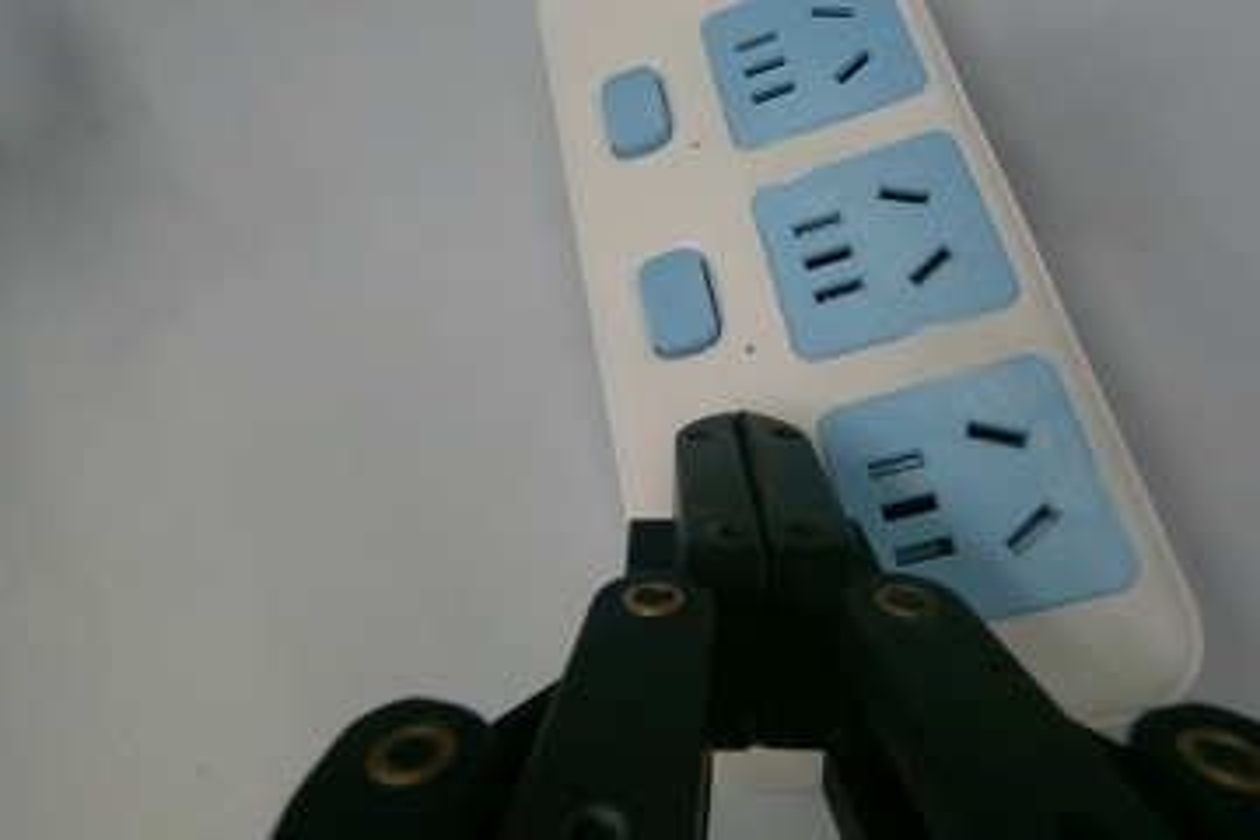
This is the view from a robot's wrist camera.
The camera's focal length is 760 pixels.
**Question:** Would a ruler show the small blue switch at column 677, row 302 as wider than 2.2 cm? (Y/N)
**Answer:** N

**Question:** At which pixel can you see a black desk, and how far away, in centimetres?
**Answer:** Not found

